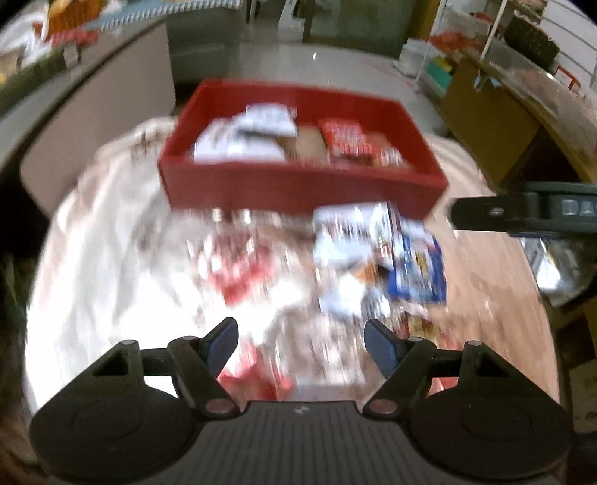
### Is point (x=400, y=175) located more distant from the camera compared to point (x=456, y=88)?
No.

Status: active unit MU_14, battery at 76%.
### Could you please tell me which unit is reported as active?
Unit MU_14

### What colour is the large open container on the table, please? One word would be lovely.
Red

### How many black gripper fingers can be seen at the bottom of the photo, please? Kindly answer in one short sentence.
There are two gripper fingers.

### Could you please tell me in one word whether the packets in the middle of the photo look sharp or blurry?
Blurry

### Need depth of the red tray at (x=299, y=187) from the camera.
24.9 centimeters.

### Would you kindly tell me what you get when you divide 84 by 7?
It is 12

